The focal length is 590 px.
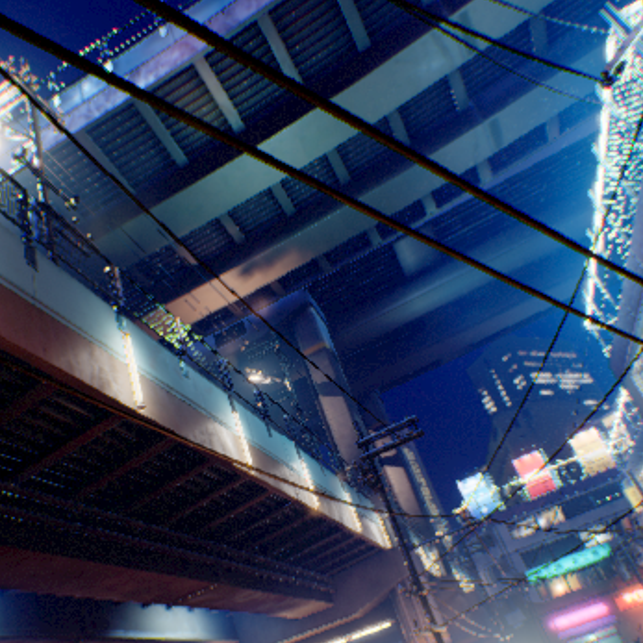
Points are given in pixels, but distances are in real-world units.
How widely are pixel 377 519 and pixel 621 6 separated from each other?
24.2 metres

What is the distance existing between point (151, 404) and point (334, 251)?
2254 cm

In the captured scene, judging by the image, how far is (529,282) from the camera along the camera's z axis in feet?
144

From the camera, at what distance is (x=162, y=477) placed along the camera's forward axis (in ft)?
47.4

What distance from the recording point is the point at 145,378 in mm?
12545

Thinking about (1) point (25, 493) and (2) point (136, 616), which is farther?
(2) point (136, 616)

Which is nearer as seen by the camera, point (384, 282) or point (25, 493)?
point (25, 493)

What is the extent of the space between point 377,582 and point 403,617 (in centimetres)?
199

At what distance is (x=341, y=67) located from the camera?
24954 millimetres

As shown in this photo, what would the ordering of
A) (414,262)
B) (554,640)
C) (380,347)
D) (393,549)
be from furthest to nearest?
(554,640), (380,347), (414,262), (393,549)

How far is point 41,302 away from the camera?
10.3 m

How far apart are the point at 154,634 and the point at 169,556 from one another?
865 centimetres

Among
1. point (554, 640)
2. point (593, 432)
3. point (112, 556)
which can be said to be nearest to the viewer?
point (112, 556)

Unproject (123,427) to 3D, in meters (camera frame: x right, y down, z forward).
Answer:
(-4.30, 2.31, 12.42)

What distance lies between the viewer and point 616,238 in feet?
142

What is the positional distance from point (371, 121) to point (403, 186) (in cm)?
421

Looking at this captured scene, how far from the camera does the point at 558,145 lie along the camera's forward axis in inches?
1387

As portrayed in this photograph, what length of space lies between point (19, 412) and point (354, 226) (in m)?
22.0

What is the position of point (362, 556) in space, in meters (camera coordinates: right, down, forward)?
(1.96, 11.41, 27.28)

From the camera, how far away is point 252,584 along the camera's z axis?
2013 cm

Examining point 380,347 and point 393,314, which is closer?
point 393,314

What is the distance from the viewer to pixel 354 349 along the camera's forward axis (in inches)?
1629

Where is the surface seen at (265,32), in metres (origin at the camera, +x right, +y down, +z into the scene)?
(-2.07, -10.03, 23.18)
